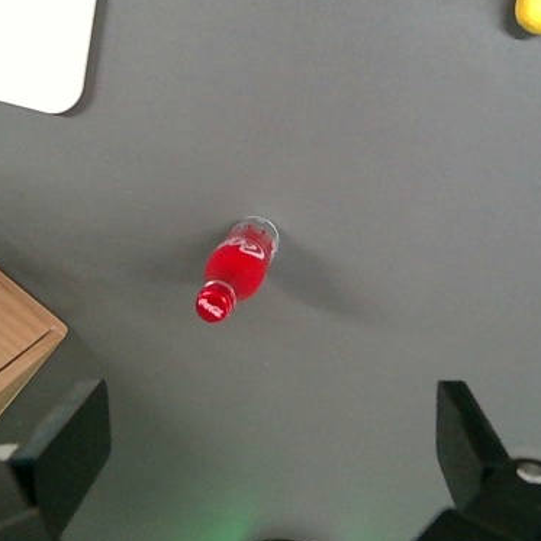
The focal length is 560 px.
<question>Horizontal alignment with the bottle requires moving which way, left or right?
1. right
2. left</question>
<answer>2</answer>
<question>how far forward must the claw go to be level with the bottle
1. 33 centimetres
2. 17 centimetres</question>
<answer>1</answer>
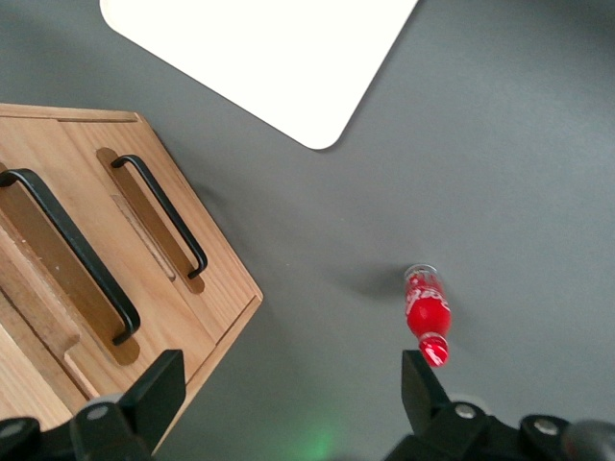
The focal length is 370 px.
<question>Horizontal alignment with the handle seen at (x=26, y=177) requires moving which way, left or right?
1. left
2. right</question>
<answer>1</answer>
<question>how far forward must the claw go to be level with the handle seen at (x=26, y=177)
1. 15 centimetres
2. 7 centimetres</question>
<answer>1</answer>
